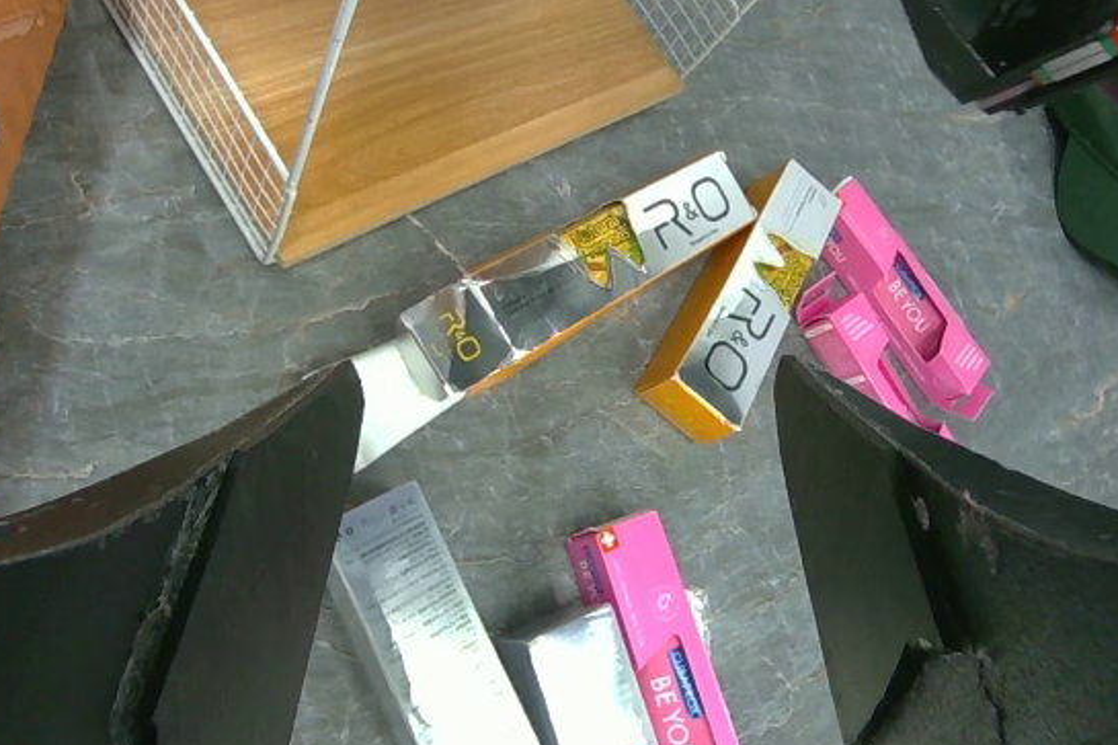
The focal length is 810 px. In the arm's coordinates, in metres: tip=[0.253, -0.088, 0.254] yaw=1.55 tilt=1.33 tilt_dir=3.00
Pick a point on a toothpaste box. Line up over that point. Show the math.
Toothpaste box: at (396, 592)
Spot straight below the gripper: (323, 535)
Offset right in the image ≈ 0.025 m
Offset up in the image ≈ -0.024 m
Image right, in the arm's axes = (cos(yaw), sin(yaw)) = (cos(1.55), sin(1.55)) = (0.021, 1.000)
Image up, in the arm's axes = (-sin(yaw), cos(yaw)) = (-1.000, 0.021)
Move = offset right × image right + offset up × image up = 0.025 × (0.021, 1.000) + (-0.024) × (-1.000, 0.021) = (0.025, 0.024) m
New position = tip + move = (0.253, -0.088) + (0.025, 0.024) = (0.278, -0.064) m
Distance to move = √(0.025² + 0.024²) = 0.035 m
Lined up to begin with (within 0.02 m)? 0.035 ≥ 0.02, so no
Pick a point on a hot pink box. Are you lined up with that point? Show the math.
Hot pink box: at (626, 567)
Spot straight below the gripper: (323, 535)
Offset right in the image ≈ 0.133 m
Offset up in the image ≈ -0.010 m
Image right, in the arm's axes = (cos(yaw), sin(yaw)) = (cos(1.55), sin(1.55)) = (0.021, 1.000)
Image up, in the arm's axes = (-sin(yaw), cos(yaw)) = (-1.000, 0.021)
Move = offset right × image right + offset up × image up = 0.133 × (0.021, 1.000) + (-0.010) × (-1.000, 0.021) = (0.013, 0.133) m
New position = tip + move = (0.253, -0.088) + (0.013, 0.133) = (0.266, 0.045) m
Distance to move = √(0.013² + 0.133²) = 0.134 m
Lined up (within 0.02 m)? 0.134 ≥ 0.02, so no
